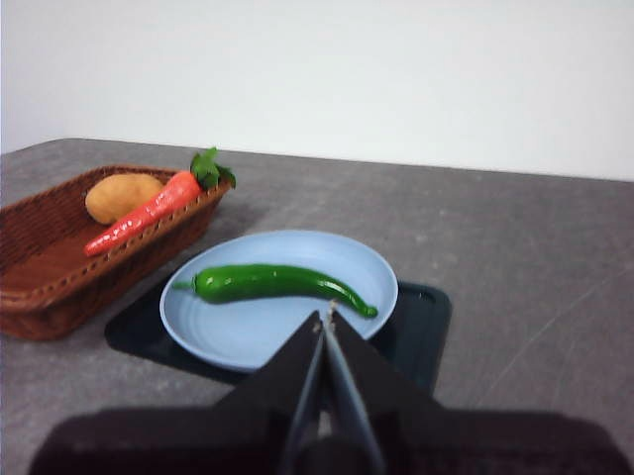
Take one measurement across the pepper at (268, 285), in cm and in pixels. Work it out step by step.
Real size ≈ 14.7 cm
Endpoints: (192, 278), (357, 294)
Size in pixels = √((357 - 192)² + (294 - 278)²) = 166 px
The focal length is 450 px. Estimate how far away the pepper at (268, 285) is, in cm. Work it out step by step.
Depth = focal length × real size / size in pixels = 450 × 14.7 / 166 = 39.8 cm
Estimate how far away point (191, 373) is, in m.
0.338
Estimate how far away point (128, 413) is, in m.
0.057
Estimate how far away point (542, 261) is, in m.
0.461
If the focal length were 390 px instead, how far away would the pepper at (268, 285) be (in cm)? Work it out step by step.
Depth = focal length × real size / size in pixels = 390 × 14.7 / 166 = 34.5 cm
